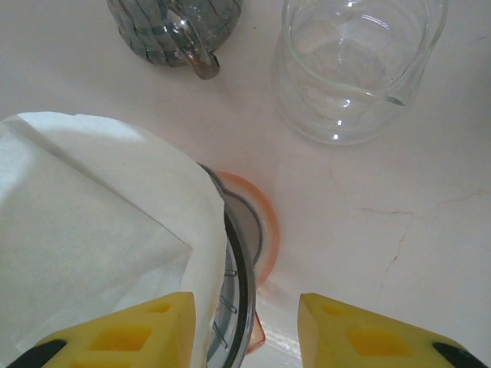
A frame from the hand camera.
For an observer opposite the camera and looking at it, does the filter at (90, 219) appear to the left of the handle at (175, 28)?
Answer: No.
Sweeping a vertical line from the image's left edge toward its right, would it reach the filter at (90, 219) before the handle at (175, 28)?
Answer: Yes.
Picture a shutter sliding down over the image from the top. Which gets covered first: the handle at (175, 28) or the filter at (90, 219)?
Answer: The handle.
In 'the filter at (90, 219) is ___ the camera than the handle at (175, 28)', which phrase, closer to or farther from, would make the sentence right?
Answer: Closer to.
